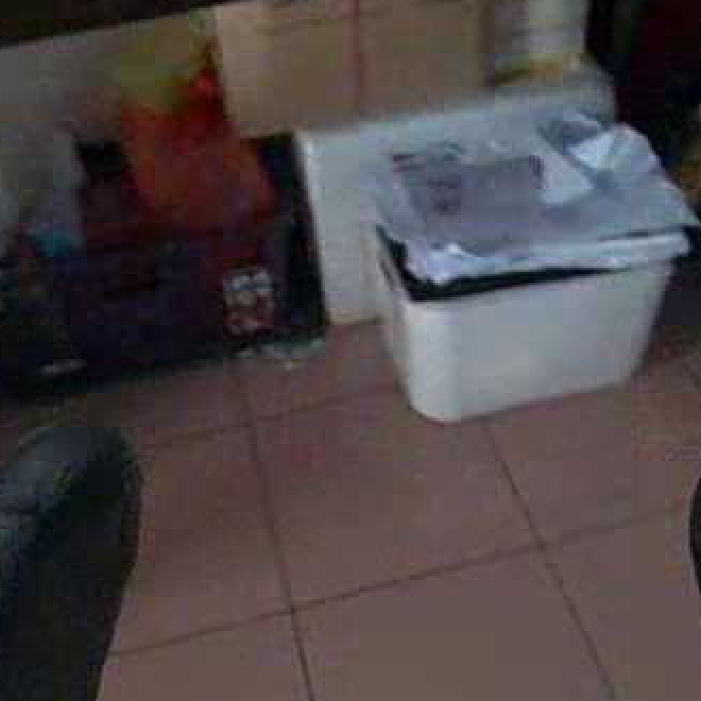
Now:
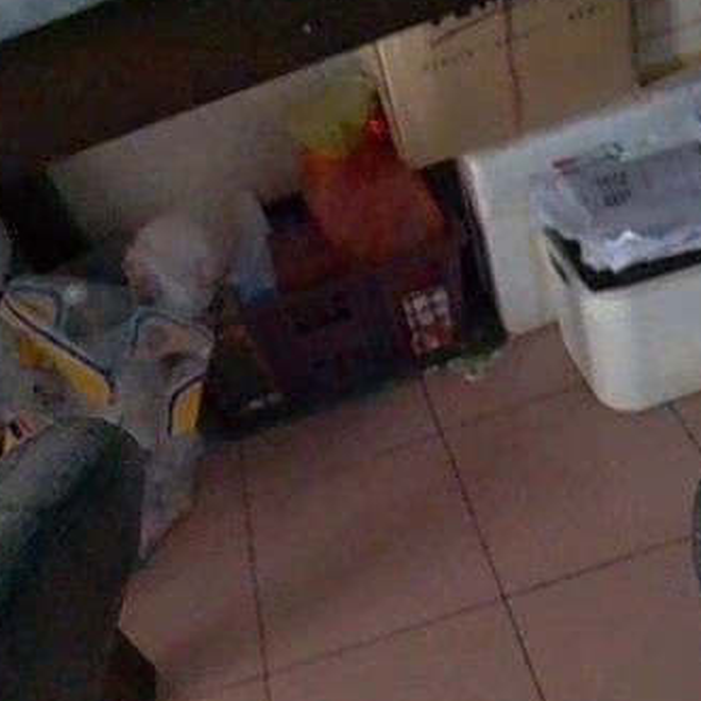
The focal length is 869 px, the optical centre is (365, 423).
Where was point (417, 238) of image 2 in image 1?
[242, 213]
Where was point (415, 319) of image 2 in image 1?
[233, 298]
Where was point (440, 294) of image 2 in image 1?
[263, 274]
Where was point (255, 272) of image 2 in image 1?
[60, 226]
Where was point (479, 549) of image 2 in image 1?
[272, 553]
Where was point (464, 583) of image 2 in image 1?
[253, 589]
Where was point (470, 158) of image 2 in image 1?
[305, 136]
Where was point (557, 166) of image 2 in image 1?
[395, 160]
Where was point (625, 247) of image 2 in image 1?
[450, 260]
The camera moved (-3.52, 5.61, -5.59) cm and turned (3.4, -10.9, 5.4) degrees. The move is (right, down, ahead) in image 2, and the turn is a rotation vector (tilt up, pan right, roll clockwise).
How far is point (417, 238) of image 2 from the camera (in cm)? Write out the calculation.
In image 1: (242, 213)
Lens distortion: small
With the camera's turn undone = (242, 213) rotated by (-3.4, 10.9, -5.4) degrees = (392, 273)
Parallax in y = 273 - 238 = 35 px
Pixels from centre = 273 - 423 = -150 px
Depth = (focal length × move down - pixels from centre × move ahead) / parallax = (869 × 5.61 - (-150) × (-5.59)) / 35 = (4875.09 - 838.5) / 35 = 4036.59 / 35 = 115.3 cm
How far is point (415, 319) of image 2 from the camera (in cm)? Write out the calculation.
In image 1: (233, 298)
Lens distortion: small
With the camera's turn undone = (233, 298) rotated by (-3.4, 10.9, -5.4) degrees = (391, 356)
Parallax in y = 356 - 319 = 37 px
Pixels from centre = 356 - 423 = -67 px
Depth = (focal length × move down - pixels from centre × move ahead) / parallax = (869 × 5.61 - (-67) × (-5.59)) / 37 = (4875.09 - 374.53) / 37 = 4500.56 / 37 = 121.6 cm
